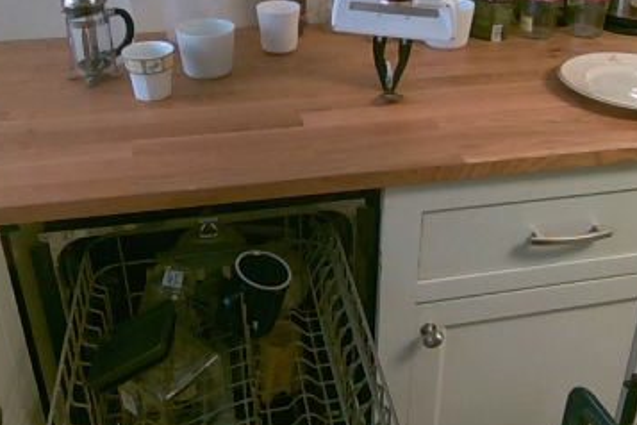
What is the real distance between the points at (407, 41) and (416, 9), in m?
0.057
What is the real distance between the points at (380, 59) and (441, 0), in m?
0.145
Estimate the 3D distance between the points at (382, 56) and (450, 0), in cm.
14.7
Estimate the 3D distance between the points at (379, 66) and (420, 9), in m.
0.121
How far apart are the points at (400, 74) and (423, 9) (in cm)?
11.8
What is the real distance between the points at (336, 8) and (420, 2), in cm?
13.4
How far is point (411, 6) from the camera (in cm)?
110.2
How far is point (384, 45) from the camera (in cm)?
114.8
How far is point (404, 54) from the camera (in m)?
1.146
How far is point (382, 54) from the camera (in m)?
1.156
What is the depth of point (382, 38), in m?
1.143
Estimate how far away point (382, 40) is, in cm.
114.4
